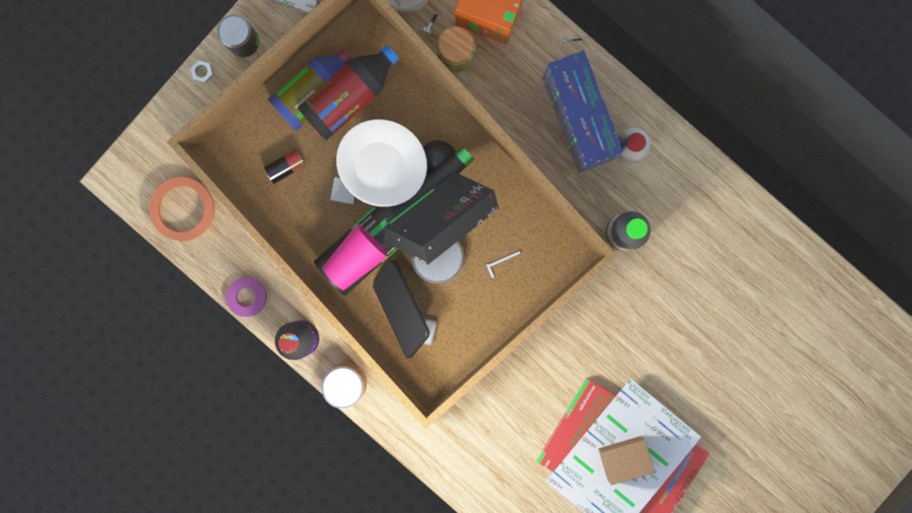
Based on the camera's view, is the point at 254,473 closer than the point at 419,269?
No

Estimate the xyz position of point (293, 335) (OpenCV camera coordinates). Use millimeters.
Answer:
(-245, 119, 2782)

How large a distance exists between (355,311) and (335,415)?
720mm

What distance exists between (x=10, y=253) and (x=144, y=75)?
0.448 metres

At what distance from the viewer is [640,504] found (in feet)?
9.727

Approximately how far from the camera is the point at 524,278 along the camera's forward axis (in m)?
3.011

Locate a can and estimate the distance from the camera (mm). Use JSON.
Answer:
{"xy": [238, 35], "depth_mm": 2885}

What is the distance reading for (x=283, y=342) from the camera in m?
2.782

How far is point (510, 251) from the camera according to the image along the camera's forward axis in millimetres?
3012

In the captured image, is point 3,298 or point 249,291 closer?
point 249,291

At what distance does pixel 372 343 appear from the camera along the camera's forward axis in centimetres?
301.0

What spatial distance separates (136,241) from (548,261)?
1.047 m

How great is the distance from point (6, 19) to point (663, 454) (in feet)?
5.400

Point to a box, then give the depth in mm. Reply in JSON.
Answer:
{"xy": [441, 218], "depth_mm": 2844}

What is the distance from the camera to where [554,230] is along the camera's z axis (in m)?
3.012

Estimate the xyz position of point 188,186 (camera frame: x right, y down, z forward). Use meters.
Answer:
(-0.436, -0.114, 2.992)

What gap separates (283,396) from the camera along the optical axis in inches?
145.24

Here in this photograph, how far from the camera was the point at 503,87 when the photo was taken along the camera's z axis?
301.8 centimetres
